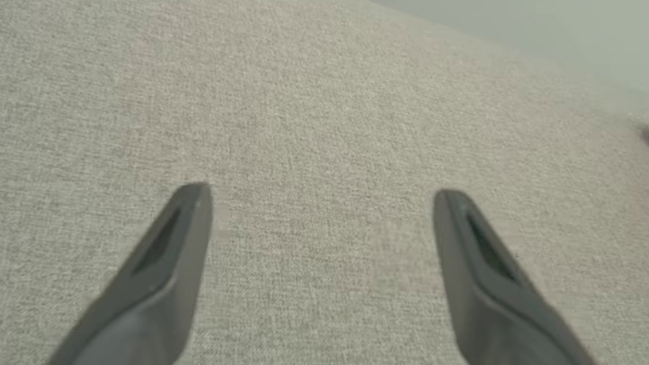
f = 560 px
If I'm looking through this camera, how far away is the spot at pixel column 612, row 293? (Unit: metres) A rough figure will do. ~0.27 m.
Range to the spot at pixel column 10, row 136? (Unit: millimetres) ~189 mm.
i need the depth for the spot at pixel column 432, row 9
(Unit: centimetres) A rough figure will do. ~79 cm.
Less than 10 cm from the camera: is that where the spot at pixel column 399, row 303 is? Nope.
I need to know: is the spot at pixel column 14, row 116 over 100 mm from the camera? Yep.
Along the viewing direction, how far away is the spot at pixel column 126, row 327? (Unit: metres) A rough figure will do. ~0.07 m.
